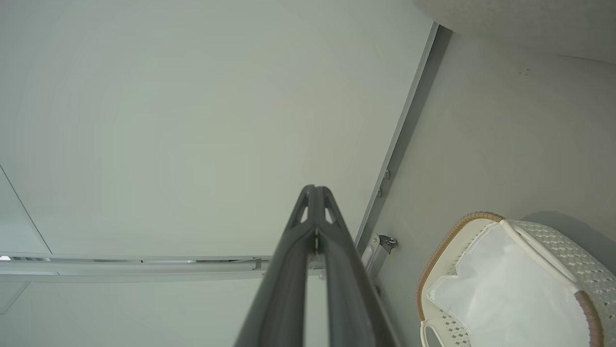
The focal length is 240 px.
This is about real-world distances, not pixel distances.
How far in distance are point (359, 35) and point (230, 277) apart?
33.73 inches

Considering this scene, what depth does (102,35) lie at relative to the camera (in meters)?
0.52

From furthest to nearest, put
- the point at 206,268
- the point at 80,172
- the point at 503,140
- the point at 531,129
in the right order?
the point at 206,268 → the point at 80,172 → the point at 503,140 → the point at 531,129

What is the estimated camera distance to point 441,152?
2.161 ft

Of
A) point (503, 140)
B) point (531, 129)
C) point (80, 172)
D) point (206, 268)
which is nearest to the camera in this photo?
point (531, 129)

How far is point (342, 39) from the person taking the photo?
0.60 meters

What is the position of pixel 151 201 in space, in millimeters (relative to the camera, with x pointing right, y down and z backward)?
(-504, 92, -755)

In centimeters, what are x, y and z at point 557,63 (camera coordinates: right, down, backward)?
(43.5, -19.1, -39.0)

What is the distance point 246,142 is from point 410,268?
0.65 metres

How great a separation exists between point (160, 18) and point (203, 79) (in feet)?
0.50

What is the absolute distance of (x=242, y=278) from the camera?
33.00 inches

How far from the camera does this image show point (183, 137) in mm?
667

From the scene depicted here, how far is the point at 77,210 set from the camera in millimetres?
728

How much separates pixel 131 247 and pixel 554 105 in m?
1.23

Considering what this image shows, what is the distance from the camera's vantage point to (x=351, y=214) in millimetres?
923

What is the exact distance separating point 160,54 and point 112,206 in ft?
1.69

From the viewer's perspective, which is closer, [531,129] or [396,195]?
[531,129]

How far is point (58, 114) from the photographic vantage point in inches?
22.80

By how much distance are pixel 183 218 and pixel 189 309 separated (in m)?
0.29

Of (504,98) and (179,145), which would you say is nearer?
(504,98)

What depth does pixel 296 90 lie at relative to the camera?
0.65m

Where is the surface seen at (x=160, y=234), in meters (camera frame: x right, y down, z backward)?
(-0.524, 0.221, -0.835)

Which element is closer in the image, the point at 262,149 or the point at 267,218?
the point at 262,149
